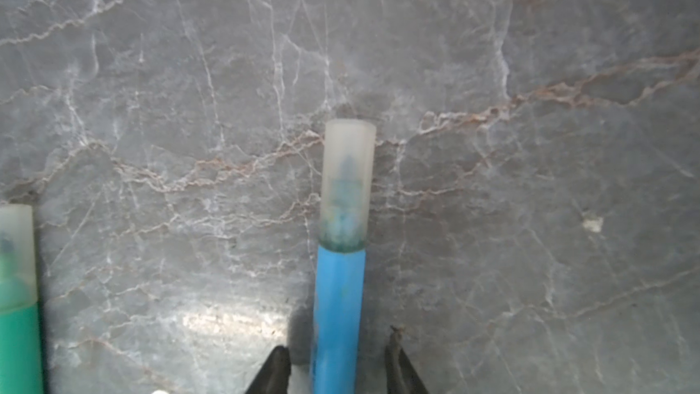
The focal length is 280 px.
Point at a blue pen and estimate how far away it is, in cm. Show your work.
Location: (334, 340)
Edge pixels: (315, 288), (362, 292)
Size in pixels = √((362 - 315)² + (292 - 288)²) = 47 px
Real size ≈ 1.5 cm
Distance = focal length · real size / size in pixels = 280 · 1.5 / 47 = 8.9 cm
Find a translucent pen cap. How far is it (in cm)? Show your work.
Location: (347, 163)
Edge pixels: (322, 183), (370, 187)
Size in pixels = √((370 - 322)² + (187 - 183)²) = 48 px
Real size ≈ 1.5 cm
Distance = focal length · real size / size in pixels = 280 · 1.5 / 48 = 8.8 cm
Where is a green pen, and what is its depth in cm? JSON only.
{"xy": [19, 386], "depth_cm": 10.5}
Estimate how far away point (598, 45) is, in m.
0.081
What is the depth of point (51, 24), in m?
0.098
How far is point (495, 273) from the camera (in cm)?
9.0
